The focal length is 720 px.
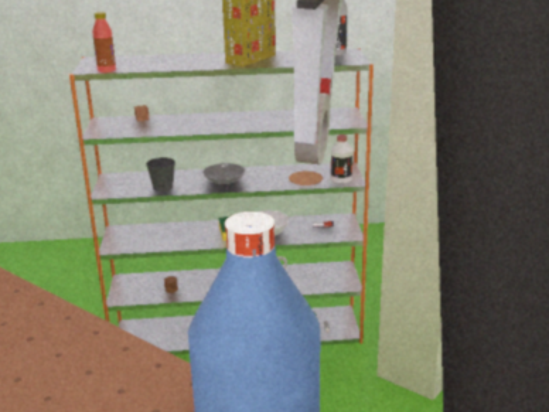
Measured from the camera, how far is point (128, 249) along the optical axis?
2128 mm

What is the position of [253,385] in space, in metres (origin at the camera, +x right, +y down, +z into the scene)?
(-0.013, 0.111, 0.443)

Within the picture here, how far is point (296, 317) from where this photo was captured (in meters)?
0.452

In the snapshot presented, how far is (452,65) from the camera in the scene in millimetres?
316

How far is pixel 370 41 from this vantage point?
9.009 feet

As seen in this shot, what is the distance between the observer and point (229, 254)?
0.444 m

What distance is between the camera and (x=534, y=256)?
32.2 cm

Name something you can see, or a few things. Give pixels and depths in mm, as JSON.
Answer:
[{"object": "bottle", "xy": [256, 399], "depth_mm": 448}]

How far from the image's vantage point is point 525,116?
305mm

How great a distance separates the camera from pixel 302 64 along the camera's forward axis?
0.520 m

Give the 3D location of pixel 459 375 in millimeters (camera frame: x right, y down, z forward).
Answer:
(92, 84, 353)
